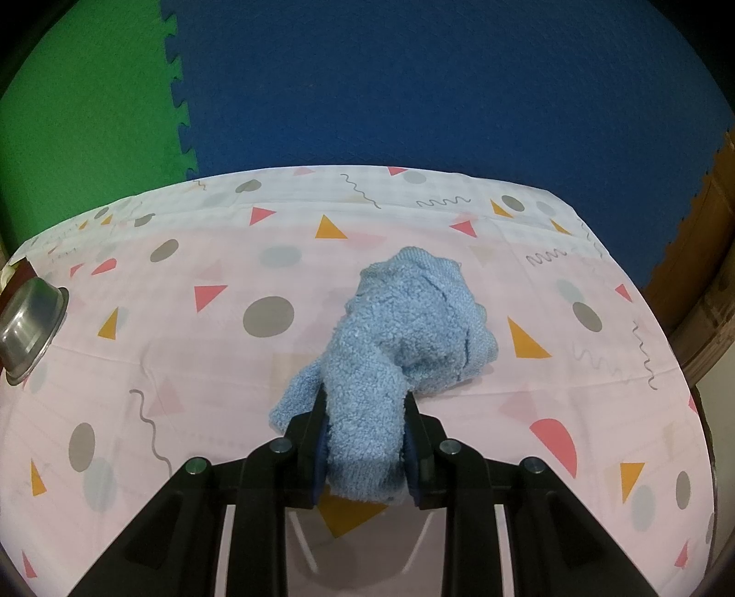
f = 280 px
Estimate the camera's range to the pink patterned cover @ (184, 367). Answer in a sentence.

The image puts the pink patterned cover @ (184, 367) at a depth of 134 millimeters.

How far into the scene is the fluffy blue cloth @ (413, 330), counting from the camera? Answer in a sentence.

In this image, the depth of the fluffy blue cloth @ (413, 330) is roughly 101 millimeters.

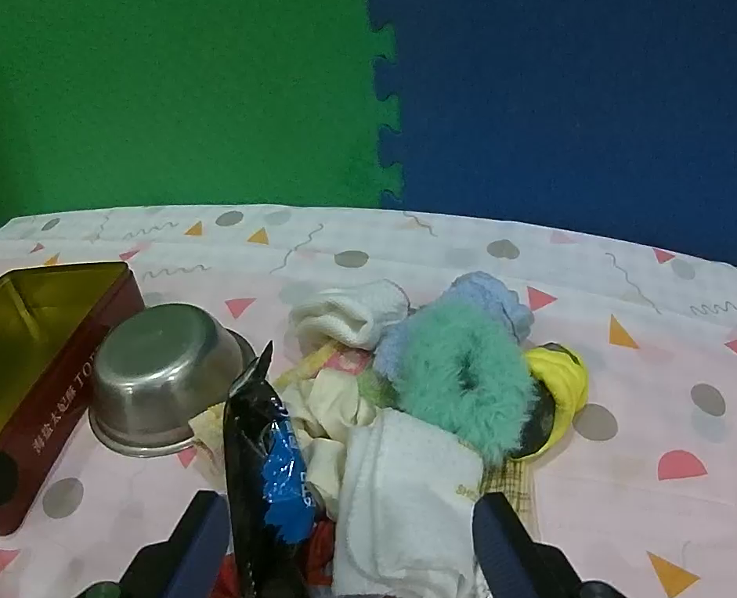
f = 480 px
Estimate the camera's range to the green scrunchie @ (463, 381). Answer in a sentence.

The image puts the green scrunchie @ (463, 381) at a depth of 240 millimeters.

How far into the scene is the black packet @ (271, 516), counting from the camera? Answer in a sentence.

In this image, the depth of the black packet @ (271, 516) is roughly 189 millimeters.

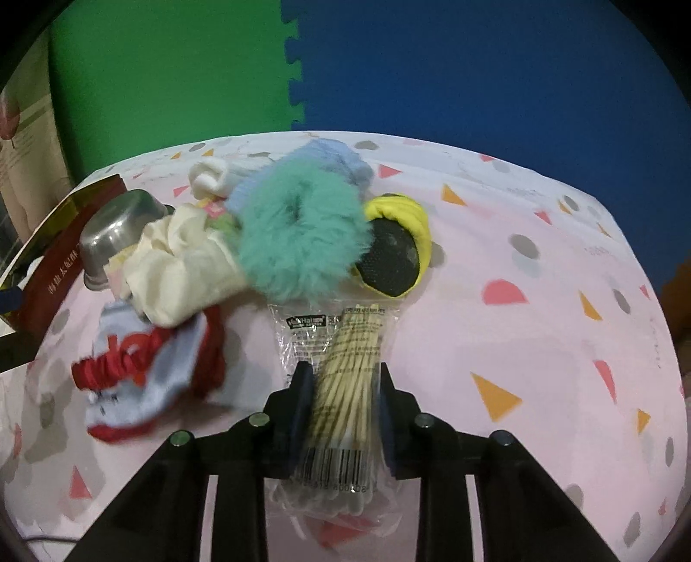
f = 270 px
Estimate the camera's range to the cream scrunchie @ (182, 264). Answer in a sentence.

The image puts the cream scrunchie @ (182, 264) at a depth of 111 millimeters.

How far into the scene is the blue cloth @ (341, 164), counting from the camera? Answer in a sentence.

In this image, the depth of the blue cloth @ (341, 164) is roughly 183 millimeters.

